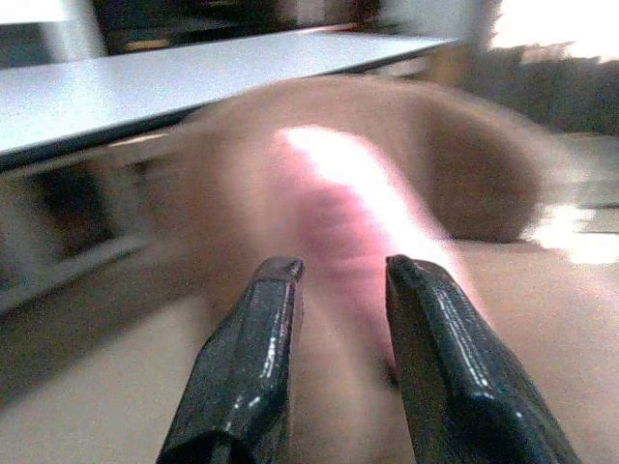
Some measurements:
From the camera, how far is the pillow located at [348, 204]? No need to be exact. 15in
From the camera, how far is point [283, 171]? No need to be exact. 18in
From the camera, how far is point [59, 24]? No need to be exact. 39in
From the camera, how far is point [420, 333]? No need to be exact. 3in
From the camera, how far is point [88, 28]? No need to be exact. 41in
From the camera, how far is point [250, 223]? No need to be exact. 17in
